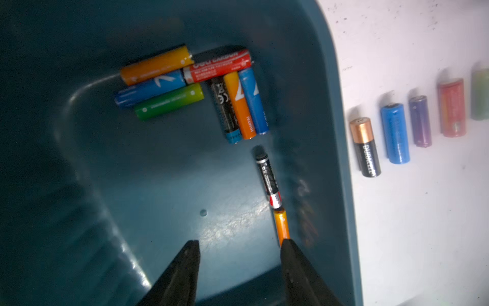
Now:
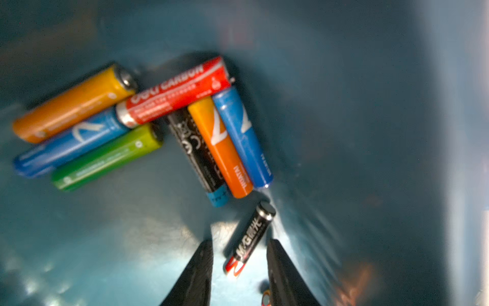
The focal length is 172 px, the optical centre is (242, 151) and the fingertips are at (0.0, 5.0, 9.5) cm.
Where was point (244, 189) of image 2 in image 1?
[251, 133]
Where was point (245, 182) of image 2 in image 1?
[252, 128]
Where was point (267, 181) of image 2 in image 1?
[265, 129]
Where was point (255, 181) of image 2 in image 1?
[258, 129]
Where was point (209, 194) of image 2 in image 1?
[229, 133]
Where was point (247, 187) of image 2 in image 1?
[253, 132]
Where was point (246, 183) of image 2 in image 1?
[252, 129]
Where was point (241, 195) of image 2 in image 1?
[248, 137]
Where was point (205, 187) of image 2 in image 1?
[227, 128]
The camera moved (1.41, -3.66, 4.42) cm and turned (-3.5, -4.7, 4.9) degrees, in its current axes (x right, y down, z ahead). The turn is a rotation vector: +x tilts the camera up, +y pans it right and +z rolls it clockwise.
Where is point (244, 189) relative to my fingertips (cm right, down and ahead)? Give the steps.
Same point in image 1: (251, 133)
Lens distortion: small
With the camera's turn undone = (251, 133) rotated by (3.5, 4.7, -4.9) degrees = (263, 121)
Shift in y = 121 - 189 = -68 px
Pixels from centre = 121 - 151 = -30 px
Depth = (focal length * move down - pixels from centre * move ahead) / shift = (172 * (-3.66) - (-30) * 4.42) / (-68) = (-629.52 - (-132.6)) / (-68) = -496.92 / (-68) = 7.3 cm
Right of the camera = (x - centre x) * depth / focal length = (244 - 242) * 7.3 / 172 = 0.1 cm
Down from the camera = (y - centre y) * depth / focal length = (189 - 151) * 7.3 / 172 = 1.6 cm
From the fingertips = (right, down, depth) - fingertips = (0.1, 1.6, 7.3) - (0.0, 5.0, 9.5) = (0.1, -3.4, -2.2) cm
Between the fingers? no
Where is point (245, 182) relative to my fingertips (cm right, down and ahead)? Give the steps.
Same point in image 1: (252, 128)
Lens distortion: small
With the camera's turn undone = (252, 128) rotated by (3.5, 4.7, -4.9) degrees = (264, 116)
Shift in y = 116 - 182 = -66 px
Pixels from centre = 116 - 151 = -35 px
Depth = (focal length * move down - pixels from centre * move ahead) / shift = (172 * (-3.66) - (-35) * 4.42) / (-66) = (-629.52 - (-154.7)) / (-66) = -474.82 / (-66) = 7.2 cm
Right of the camera = (x - centre x) * depth / focal length = (245 - 242) * 7.2 / 172 = 0.1 cm
Down from the camera = (y - centre y) * depth / focal length = (182 - 151) * 7.2 / 172 = 1.3 cm
From the fingertips = (right, down, depth) - fingertips = (0.1, 1.3, 7.2) - (0.0, 5.0, 9.5) = (0.1, -3.7, -2.3) cm
Between the fingers? no
